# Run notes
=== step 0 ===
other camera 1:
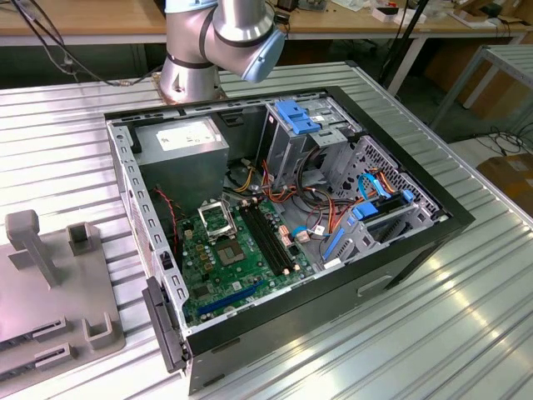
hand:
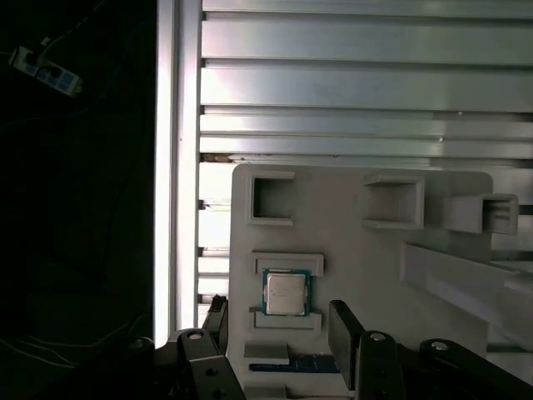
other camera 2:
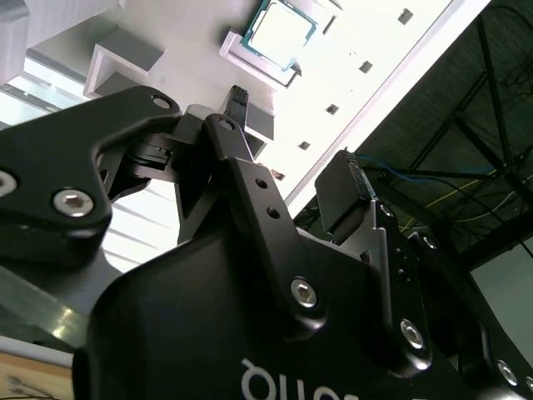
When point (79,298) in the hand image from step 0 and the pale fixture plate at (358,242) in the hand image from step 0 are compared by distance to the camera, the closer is the pale fixture plate at (358,242) in the hand image from step 0.
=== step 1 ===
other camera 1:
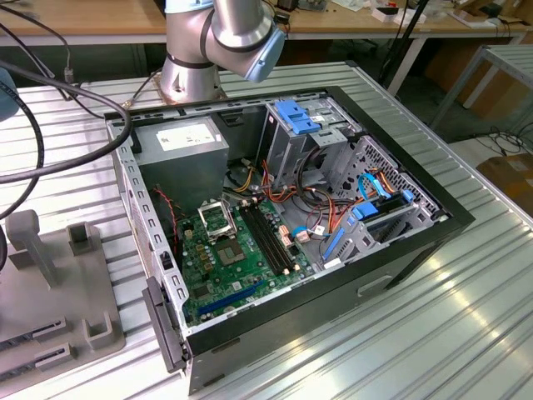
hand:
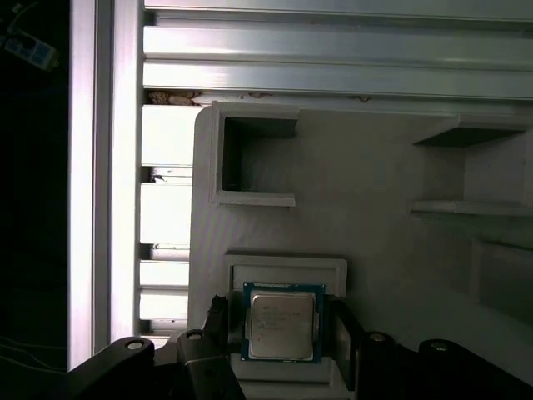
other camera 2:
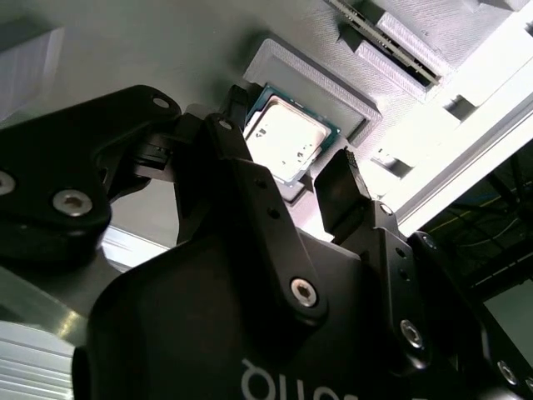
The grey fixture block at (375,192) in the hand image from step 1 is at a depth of 163 millimetres.
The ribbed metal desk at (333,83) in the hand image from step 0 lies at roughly 278 millimetres from the camera.
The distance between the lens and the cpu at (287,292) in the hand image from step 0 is 259 millimetres.
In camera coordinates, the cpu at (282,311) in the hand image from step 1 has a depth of 150 millimetres.
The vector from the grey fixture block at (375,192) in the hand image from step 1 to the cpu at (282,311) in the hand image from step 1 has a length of 73 millimetres.
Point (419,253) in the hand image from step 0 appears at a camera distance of 247 millimetres.
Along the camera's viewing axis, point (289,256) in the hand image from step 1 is 154 millimetres out.
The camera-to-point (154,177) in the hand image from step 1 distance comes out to 172 millimetres.
